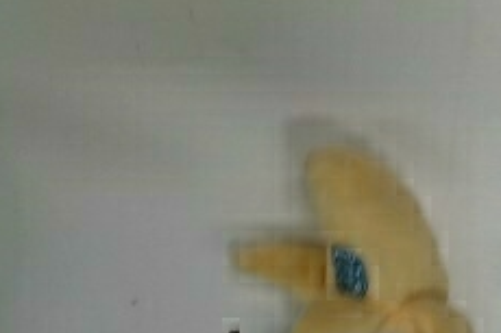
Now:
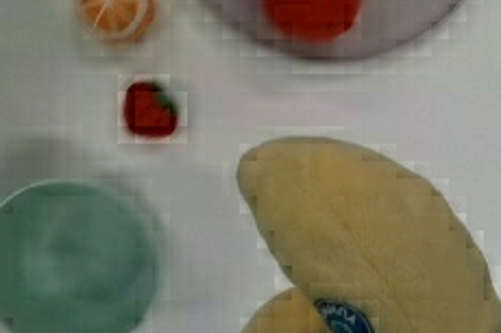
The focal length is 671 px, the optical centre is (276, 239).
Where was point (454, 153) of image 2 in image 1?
out of view
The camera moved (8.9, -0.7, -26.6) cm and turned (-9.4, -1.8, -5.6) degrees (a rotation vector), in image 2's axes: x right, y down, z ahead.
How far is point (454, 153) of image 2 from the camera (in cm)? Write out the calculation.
Match in image 1: out of view, so can't triangulate
Depth by eye ≈ 53.3 cm
